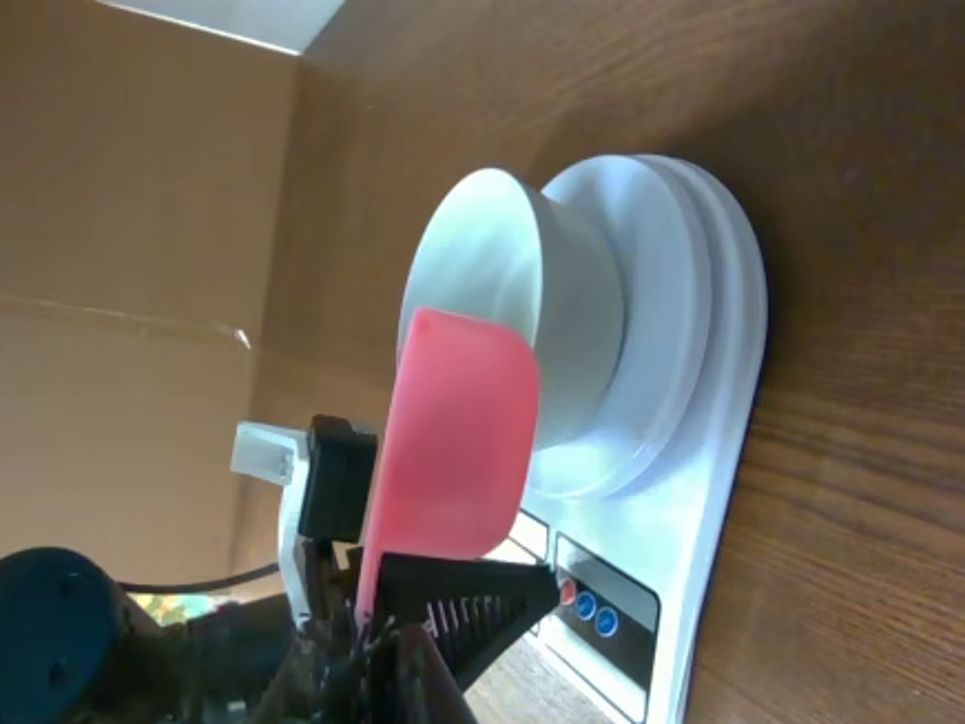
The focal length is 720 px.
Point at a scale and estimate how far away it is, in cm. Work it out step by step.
Position in the image: (618, 523)
Endpoints: (611, 719), (664, 159)
Span in the image = √((664 - 611)² + (719 - 159)²) = 563 px
Physical span ≈ 21.8 cm
Distance from the camera = focal length · physical span / span in the image = 720 · 21.8 / 563 = 27.9 cm
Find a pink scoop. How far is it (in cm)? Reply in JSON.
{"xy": [457, 450], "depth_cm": 11.3}
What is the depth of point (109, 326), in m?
1.019
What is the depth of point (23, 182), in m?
0.956
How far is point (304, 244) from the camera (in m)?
0.894
